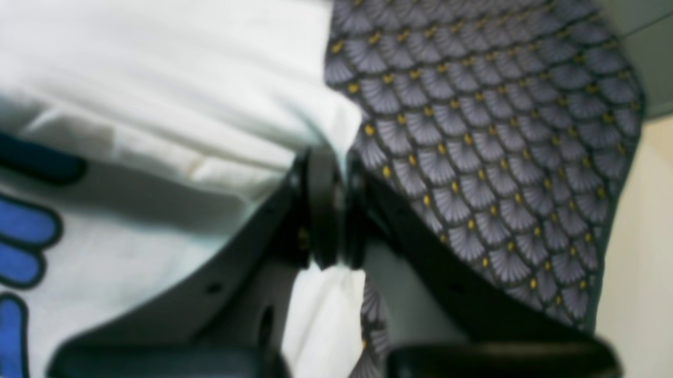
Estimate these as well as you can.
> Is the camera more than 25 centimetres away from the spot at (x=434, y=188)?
No.
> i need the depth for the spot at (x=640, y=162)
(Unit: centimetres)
29.6 centimetres from the camera.
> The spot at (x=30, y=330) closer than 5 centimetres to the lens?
No.
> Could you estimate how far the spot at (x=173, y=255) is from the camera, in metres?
Close to 0.129 metres.
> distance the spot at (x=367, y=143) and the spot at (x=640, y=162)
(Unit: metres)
Straight line: 0.319 metres.
